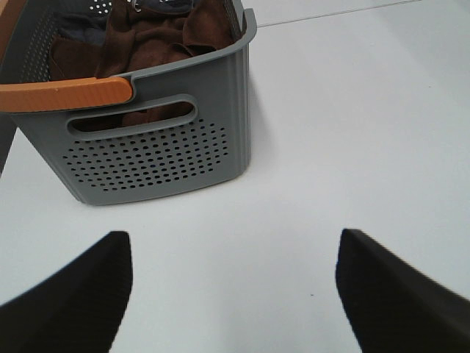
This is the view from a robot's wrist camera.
State the lateral offset of the reddish-brown plush towel located at (154, 43) with respect to the gripper tips. (in cm) Number only. Positive means left. Answer: +10.3
Find the distance between the reddish-brown plush towel located at (154, 43) and the camera. (in cm) Number only. Answer: 50.4
